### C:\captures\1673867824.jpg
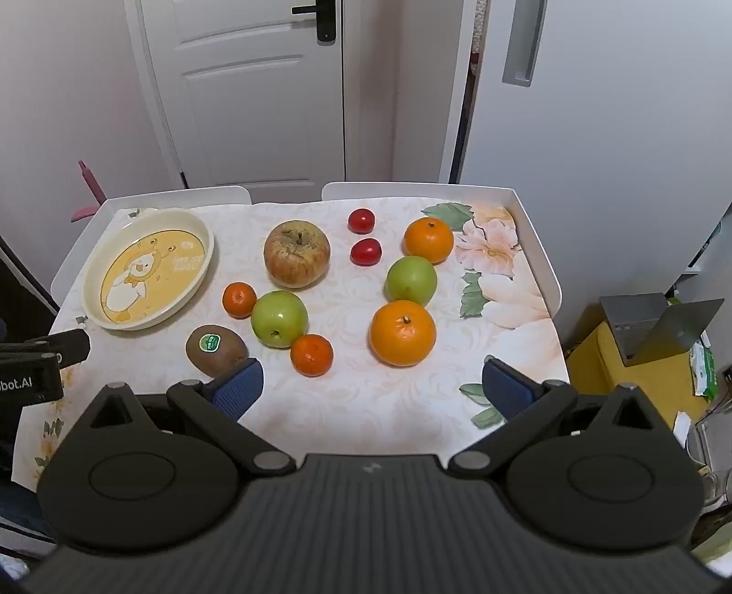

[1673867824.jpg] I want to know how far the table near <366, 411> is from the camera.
28.6 centimeters

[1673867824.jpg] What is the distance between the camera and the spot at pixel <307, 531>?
3.9 centimeters

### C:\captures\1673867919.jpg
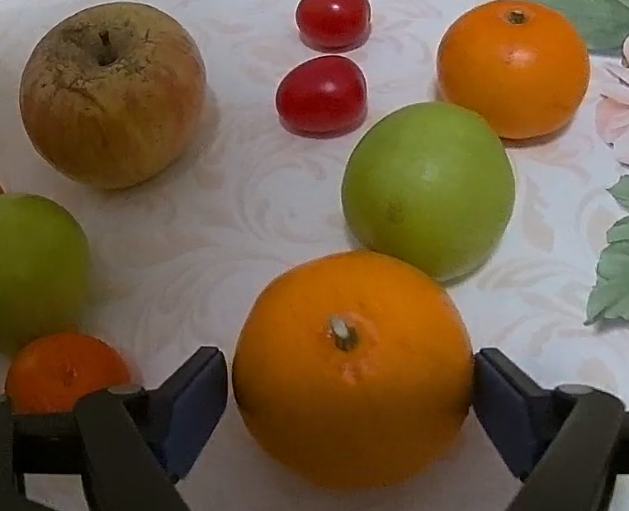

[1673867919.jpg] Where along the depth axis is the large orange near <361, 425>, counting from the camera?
11.9 centimeters

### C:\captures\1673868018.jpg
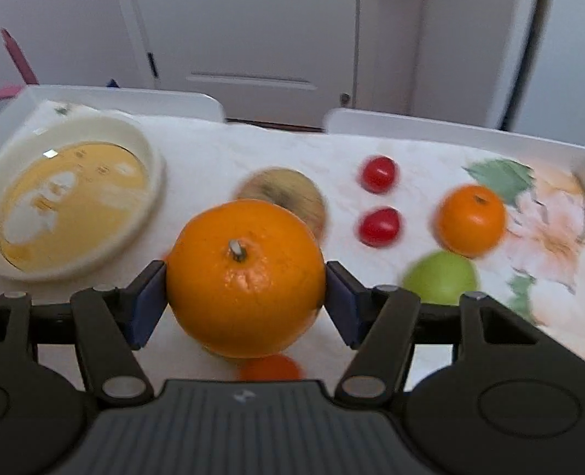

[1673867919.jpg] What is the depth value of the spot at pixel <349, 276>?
13.1 centimeters

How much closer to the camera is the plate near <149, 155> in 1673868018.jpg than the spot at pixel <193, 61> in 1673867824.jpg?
60.7 centimeters

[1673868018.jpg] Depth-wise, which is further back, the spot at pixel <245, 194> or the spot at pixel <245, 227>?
the spot at pixel <245, 194>

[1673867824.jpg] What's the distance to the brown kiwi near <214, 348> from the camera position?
28.1 centimeters

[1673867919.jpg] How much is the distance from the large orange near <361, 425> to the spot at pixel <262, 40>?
21.2 centimeters

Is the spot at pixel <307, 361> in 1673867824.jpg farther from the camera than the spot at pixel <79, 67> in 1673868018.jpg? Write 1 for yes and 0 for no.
0

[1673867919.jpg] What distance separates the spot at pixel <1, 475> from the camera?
6.9 centimeters

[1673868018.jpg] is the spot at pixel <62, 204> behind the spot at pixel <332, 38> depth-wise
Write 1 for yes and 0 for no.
0

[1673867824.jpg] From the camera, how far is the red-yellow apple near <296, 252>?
33.3 centimeters

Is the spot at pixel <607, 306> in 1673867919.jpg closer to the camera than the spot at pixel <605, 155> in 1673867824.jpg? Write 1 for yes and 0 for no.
1

